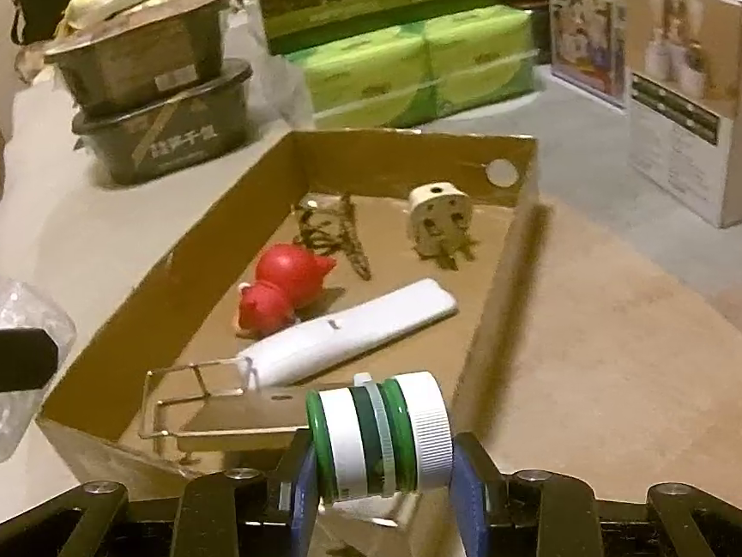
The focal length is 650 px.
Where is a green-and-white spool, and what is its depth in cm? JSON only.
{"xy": [379, 437], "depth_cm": 13.2}
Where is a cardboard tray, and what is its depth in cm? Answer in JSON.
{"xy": [179, 313], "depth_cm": 41.8}
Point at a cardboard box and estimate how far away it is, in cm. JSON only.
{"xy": [732, 50], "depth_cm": 37.0}
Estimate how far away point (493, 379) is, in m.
0.370
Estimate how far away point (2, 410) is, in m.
0.169
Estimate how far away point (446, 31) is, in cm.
62.0
